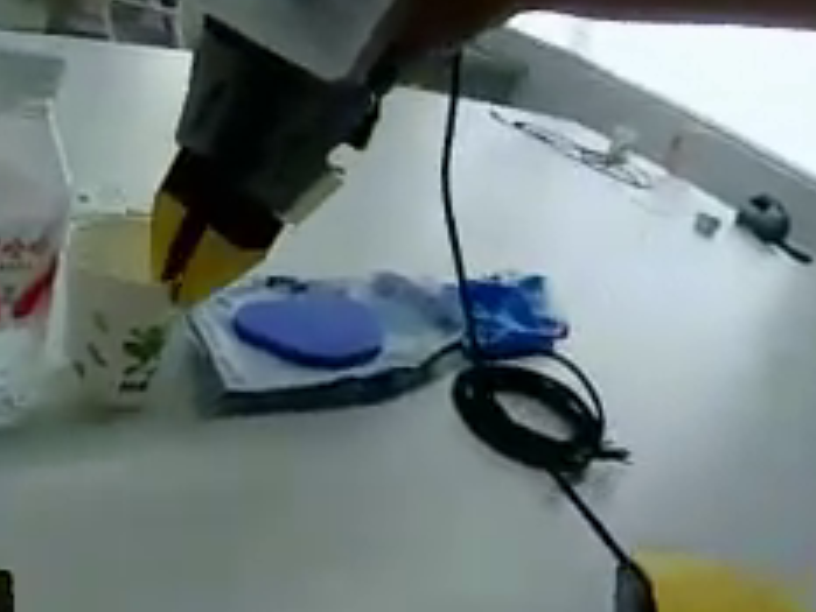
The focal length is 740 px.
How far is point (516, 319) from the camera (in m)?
0.60
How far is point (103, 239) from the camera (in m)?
0.35
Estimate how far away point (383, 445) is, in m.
0.41
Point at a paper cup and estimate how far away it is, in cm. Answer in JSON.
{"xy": [120, 326], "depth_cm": 33.6}
